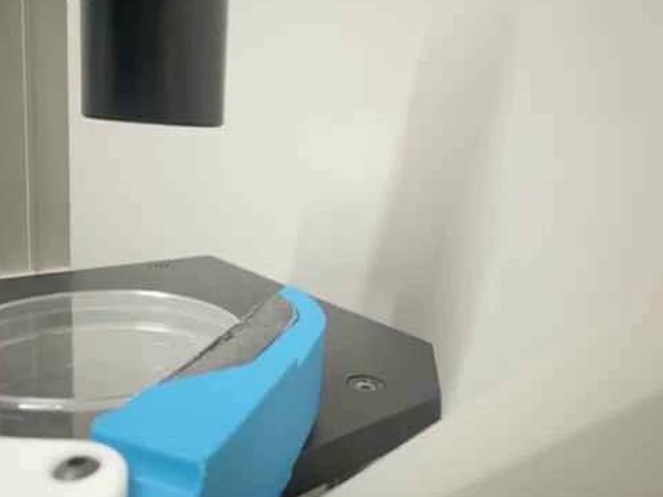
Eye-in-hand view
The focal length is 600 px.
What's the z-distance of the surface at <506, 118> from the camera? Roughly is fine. 33 centimeters
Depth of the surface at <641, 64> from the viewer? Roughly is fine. 28 centimeters
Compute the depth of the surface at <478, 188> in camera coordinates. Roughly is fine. 35 centimeters
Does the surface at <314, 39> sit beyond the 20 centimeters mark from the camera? Yes
